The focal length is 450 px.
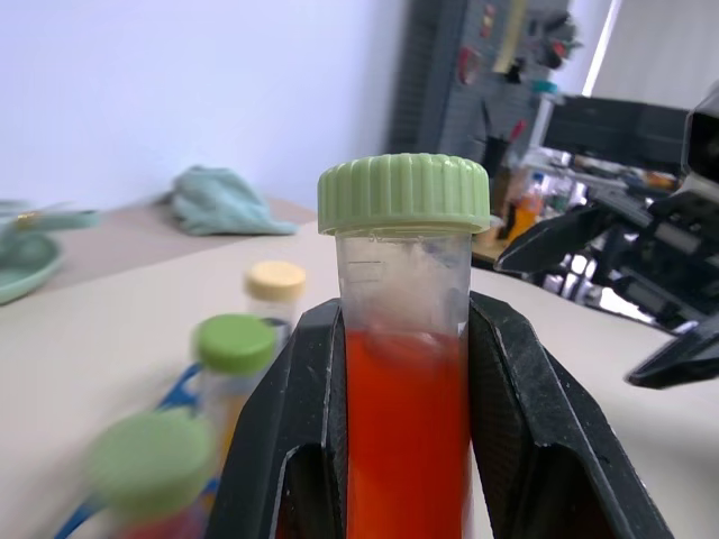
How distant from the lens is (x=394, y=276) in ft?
0.266

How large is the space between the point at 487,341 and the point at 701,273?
197mm

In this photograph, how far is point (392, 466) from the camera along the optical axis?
81 millimetres

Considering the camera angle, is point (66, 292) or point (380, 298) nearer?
point (380, 298)

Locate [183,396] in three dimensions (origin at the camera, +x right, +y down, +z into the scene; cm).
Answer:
(-10.9, 7.6, 26.6)

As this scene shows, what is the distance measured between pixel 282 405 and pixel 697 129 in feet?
0.737

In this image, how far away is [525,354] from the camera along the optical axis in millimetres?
71

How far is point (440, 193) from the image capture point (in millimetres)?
77

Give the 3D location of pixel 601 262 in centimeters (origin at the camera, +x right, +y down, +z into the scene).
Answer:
(13.2, -0.5, 24.4)

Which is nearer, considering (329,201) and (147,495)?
(329,201)

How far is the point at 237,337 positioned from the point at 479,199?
5.67 inches

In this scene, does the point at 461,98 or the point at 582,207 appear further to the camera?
the point at 461,98

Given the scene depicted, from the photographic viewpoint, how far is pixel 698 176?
0.204m

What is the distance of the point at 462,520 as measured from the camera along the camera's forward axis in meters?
0.083

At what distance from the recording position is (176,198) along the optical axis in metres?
0.652

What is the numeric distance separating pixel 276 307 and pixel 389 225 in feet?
0.626

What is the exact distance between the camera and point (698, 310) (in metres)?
0.215

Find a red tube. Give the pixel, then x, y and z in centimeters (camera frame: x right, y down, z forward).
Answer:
(404, 371), at (0.8, 1.8, 8.0)
